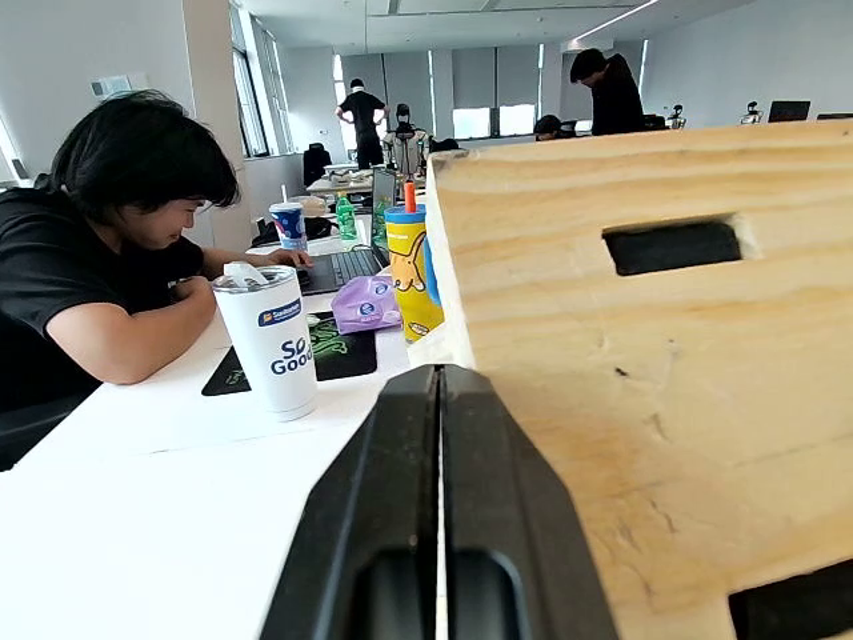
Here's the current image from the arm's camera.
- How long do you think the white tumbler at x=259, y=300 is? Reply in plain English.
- I'd guess 7.2 inches.
